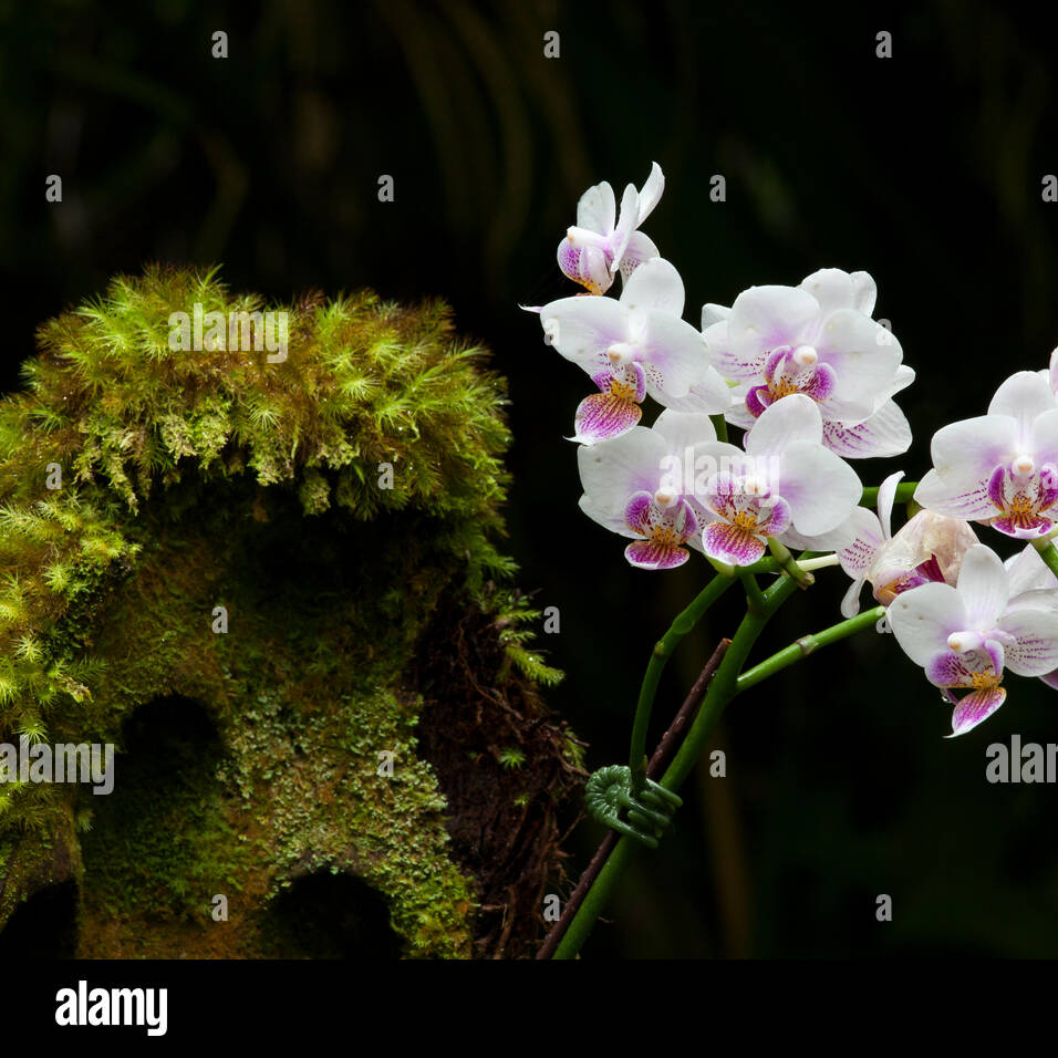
(1) Find out if the pink-veined petal located at x=972, y=463 is farther than 1000 millimeters from the camera
Solution: no
(2) From the camera, how far is the green plant clip (mm)? Reply in plain English.
Solution: About 549 millimeters from the camera.
(3) Point x=463, y=400 or the orchid spray: which one is nearer the camera? Reply in plain English.
Solution: The orchid spray, by the look of it.
(4) Determine whether the orchid bud located at x=921, y=555 is located at a distance greater than 300 millimeters from the camera.
Solution: yes
(5) Can you tell how far the flower stem located at x=681, y=761 is from the camera (mm)? Reply in plain English.
Solution: 547 millimeters, roughly.
